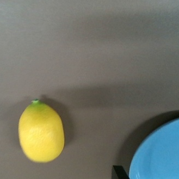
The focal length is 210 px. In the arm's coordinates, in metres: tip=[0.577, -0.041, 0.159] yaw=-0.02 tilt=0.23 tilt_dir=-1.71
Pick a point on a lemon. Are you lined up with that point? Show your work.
Lemon: pixel (41, 132)
Where the gripper would land: (58, 111)
Offset right in the image ~ -0.020 m
Offset up in the image ~ -0.016 m
Image right, in the arm's axes = (cos(yaw), sin(yaw)) = (cos(-0.02), sin(-0.02)) = (1.000, -0.020)
Image up, in the arm's axes = (-sin(yaw), cos(yaw)) = (0.020, 1.000)
Move = offset right * image right + offset up * image up = -0.020 * (1.000, -0.020) + (-0.016) * (0.020, 1.000) = (-0.020, -0.016) m
Goal = tip + move = (0.577, -0.041) + (-0.020, -0.016) = (0.557, -0.057) m
Length of the move = sqrt((-0.020)**2 + (-0.016)**2) = 0.026 m
Lined up (within 0.02 m)? 0.026 >= 0.02, so no
